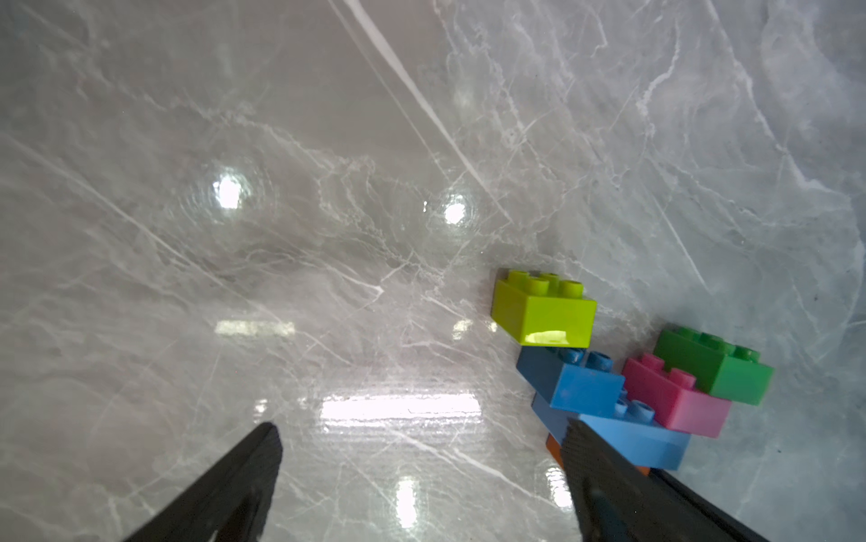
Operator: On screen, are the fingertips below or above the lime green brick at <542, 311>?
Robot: Below
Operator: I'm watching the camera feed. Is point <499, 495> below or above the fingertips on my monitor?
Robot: Below
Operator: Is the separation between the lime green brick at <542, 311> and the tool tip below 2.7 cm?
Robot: Nope
